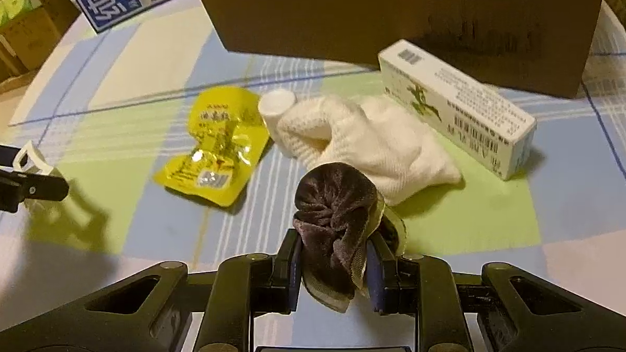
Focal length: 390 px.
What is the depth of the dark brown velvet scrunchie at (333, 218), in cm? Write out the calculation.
Real span ≈ 5.0 cm
Edges: (313, 297), (350, 166)
Span in pixels = √((350 − 313)² + (297 − 166)²) = 136 px
Depth = focal length × real span / span in pixels = 390 × 5.0 / 136 = 14.3 cm
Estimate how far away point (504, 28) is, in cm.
24.8
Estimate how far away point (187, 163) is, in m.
0.295
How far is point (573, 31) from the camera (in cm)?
22.3
